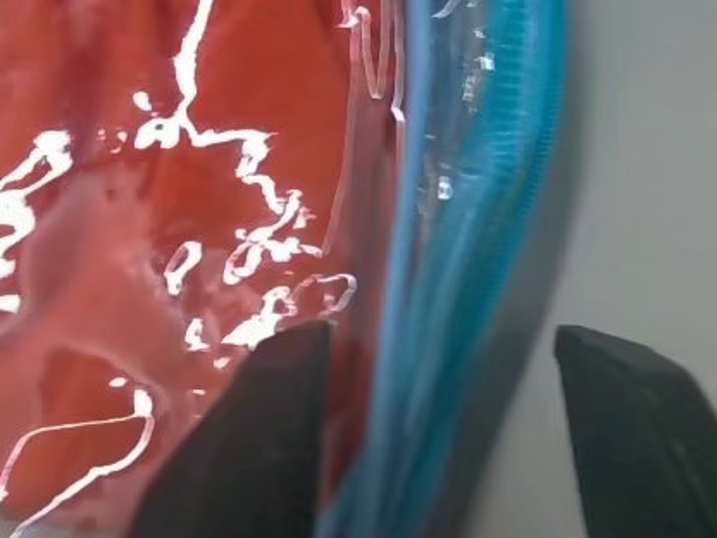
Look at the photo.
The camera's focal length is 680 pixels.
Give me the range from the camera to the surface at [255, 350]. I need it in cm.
approx. 8.5 centimetres
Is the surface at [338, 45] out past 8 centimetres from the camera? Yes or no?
yes
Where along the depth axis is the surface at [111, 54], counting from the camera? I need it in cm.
approx. 13.9 centimetres
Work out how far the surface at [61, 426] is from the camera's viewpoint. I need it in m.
approx. 0.120 metres
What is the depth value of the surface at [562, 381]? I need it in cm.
approx. 9.3 centimetres
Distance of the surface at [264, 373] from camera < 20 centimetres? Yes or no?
yes
